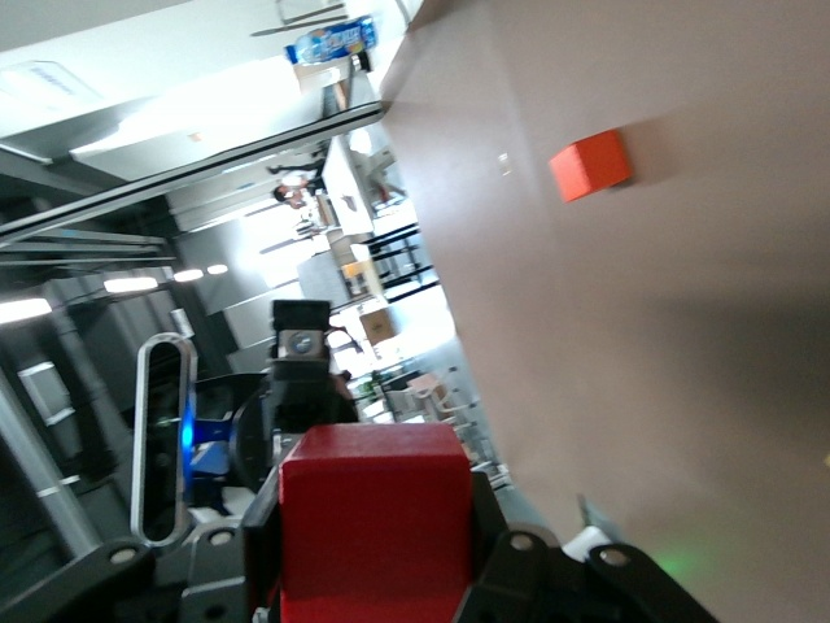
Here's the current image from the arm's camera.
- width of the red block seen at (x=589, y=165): 0.069 m
